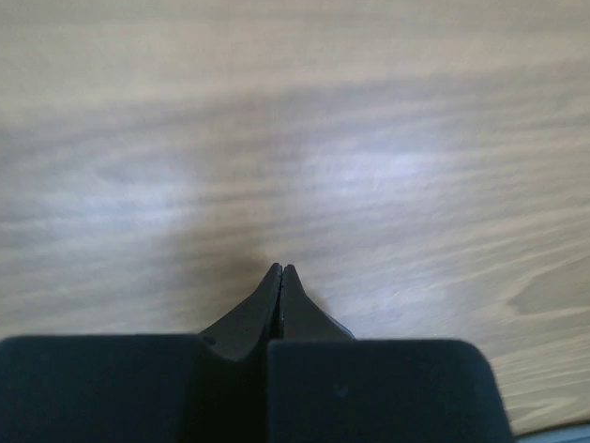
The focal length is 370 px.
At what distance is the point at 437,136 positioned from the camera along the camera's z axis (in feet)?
0.597

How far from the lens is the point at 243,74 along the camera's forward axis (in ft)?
0.525

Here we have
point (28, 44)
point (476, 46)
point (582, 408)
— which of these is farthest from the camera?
point (582, 408)

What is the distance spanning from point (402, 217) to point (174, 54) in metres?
0.128

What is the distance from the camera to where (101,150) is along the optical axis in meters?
0.153

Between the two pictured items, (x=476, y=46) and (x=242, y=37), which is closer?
(x=242, y=37)

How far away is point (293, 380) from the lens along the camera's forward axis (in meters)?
0.030

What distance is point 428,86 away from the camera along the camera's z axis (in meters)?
0.178

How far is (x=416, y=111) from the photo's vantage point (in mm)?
178

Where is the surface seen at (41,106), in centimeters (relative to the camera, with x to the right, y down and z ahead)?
(-10.1, -4.6, 14.6)

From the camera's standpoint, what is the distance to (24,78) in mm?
144

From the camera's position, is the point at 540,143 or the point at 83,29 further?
the point at 540,143

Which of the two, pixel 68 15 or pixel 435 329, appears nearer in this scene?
pixel 68 15

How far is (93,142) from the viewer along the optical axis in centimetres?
15.2

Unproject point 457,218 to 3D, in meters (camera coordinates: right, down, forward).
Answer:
(0.085, -0.002, 0.190)

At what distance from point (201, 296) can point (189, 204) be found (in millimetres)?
43

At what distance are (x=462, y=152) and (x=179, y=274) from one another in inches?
5.95

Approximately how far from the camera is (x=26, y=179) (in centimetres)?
14.9

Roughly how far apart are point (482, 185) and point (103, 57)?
187 mm

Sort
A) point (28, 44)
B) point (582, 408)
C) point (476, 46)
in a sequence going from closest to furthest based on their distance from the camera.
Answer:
point (28, 44)
point (476, 46)
point (582, 408)

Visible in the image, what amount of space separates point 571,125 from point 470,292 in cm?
10.6

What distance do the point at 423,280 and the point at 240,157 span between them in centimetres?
11.2

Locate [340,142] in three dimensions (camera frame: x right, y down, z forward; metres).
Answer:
(0.021, -0.037, 0.173)
